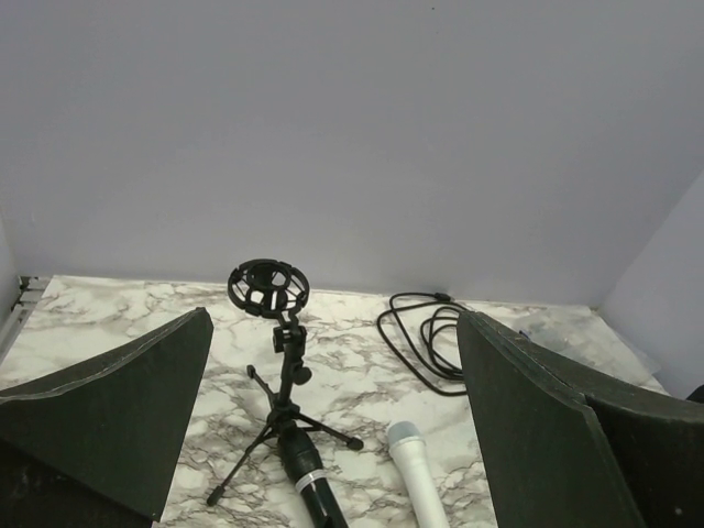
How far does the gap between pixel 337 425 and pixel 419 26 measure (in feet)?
1.833

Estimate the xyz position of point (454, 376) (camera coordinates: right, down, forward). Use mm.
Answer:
(166, 178, 715)

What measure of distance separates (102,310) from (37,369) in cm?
12.6

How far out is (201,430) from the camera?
0.541m

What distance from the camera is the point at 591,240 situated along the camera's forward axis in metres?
0.890

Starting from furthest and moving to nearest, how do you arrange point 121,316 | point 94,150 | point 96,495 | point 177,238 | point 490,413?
point 177,238, point 121,316, point 94,150, point 490,413, point 96,495

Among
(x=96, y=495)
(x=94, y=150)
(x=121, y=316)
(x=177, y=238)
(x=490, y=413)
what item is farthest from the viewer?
(x=177, y=238)

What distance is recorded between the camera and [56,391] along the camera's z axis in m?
0.080

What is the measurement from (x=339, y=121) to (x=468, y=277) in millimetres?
427

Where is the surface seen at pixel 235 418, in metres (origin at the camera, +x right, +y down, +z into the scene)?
(-0.157, 0.197, 0.567)

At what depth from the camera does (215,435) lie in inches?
21.27

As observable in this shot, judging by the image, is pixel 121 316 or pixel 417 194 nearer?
pixel 121 316

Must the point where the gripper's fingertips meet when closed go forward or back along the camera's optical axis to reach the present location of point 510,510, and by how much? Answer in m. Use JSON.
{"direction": "back", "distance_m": 0.048}

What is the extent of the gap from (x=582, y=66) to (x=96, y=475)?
0.786 metres

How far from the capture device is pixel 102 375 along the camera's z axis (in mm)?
89

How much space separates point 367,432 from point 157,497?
0.522 meters

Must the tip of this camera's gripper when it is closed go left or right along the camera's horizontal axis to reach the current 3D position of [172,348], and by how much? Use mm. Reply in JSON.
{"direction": "left", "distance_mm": 44}

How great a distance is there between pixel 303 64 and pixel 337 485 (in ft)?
1.810

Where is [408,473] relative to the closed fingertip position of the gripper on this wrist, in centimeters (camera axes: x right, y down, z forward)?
(7.4, 23.7, 38.7)

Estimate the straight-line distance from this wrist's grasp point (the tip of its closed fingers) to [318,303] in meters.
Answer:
0.648

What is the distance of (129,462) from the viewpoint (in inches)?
3.72

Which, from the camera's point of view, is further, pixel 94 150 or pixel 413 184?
pixel 413 184

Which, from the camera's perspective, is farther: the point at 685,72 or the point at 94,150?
the point at 685,72

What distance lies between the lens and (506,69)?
2.105ft

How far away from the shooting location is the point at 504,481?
106 mm

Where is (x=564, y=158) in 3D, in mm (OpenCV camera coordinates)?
(371, -195, 756)

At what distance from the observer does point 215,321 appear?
697mm
